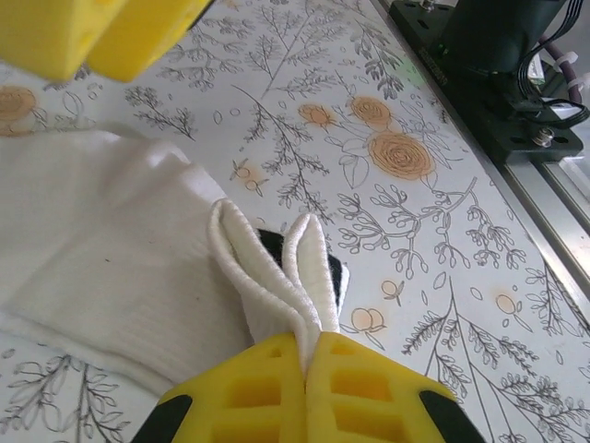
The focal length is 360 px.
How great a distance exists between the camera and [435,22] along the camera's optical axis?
314 millimetres

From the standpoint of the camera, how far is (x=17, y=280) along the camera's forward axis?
0.123 m

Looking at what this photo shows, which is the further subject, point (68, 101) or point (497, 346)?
point (68, 101)

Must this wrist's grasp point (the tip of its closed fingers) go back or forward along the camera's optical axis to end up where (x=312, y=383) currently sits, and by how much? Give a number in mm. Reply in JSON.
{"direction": "back", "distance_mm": 27}

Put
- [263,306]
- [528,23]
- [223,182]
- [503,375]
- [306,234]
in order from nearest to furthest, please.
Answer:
1. [263,306]
2. [306,234]
3. [503,375]
4. [223,182]
5. [528,23]

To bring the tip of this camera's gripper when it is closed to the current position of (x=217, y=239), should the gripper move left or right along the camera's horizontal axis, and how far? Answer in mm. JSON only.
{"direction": "left", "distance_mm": 28}

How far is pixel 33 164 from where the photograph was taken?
0.151m

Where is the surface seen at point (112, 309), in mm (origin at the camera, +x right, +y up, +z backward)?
(-64, -30, -123)

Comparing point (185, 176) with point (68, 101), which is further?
point (68, 101)

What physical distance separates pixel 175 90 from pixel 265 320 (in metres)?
0.164

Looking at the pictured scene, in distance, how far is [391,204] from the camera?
0.608 feet

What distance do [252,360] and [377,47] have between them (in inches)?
10.99

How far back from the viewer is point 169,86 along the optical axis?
0.693 feet

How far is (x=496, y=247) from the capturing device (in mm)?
180

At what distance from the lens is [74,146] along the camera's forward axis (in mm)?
159

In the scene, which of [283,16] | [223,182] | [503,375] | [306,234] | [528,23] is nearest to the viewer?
[306,234]

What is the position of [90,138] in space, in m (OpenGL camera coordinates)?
(-0.096, 0.038, -0.165)

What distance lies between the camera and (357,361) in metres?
0.075

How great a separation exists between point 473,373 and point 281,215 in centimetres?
10.3

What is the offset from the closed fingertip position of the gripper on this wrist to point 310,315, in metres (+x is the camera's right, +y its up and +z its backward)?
(0.001, 0.010, 0.000)

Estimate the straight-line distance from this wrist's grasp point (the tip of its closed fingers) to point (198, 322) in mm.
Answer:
49

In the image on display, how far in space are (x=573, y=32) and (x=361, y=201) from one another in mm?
338

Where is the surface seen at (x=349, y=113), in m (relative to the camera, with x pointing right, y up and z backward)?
(0.033, 0.069, -0.227)

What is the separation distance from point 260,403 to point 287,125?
165mm

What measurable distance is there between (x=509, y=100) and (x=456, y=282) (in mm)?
149

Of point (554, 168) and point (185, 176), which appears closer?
point (185, 176)

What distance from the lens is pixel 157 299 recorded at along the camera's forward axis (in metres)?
0.128
